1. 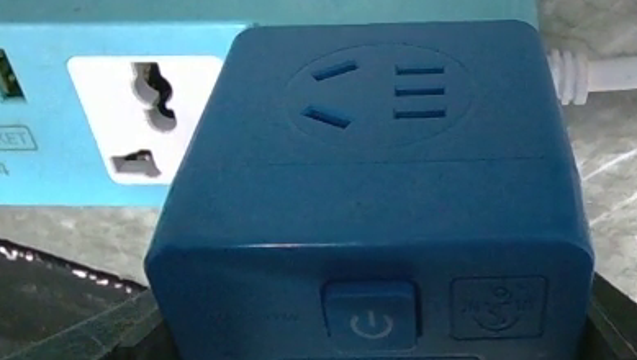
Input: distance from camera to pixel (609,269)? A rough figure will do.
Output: 21 cm
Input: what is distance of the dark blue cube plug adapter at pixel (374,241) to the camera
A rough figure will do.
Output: 9 cm
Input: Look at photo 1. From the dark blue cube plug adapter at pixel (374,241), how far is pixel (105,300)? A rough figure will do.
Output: 18 cm
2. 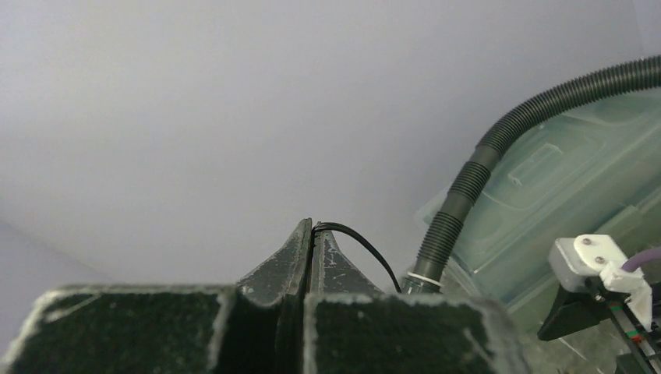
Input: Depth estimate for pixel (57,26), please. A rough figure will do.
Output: 48 cm
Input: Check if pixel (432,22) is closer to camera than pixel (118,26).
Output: No
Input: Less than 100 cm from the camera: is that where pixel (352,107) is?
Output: Yes
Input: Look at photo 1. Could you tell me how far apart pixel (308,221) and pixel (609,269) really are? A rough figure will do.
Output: 14 cm
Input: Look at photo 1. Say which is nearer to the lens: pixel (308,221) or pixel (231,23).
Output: Pixel (308,221)
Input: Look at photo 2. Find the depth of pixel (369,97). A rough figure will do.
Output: 65 cm
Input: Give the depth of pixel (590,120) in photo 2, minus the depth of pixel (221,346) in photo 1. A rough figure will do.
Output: 41 cm
